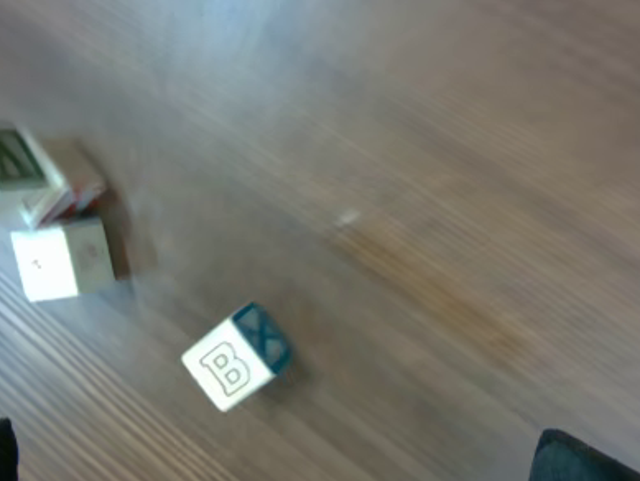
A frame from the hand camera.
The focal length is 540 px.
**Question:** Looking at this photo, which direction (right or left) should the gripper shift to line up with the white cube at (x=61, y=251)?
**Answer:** Left

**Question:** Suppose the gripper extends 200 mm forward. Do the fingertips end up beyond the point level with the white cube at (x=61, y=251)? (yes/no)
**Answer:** Yes

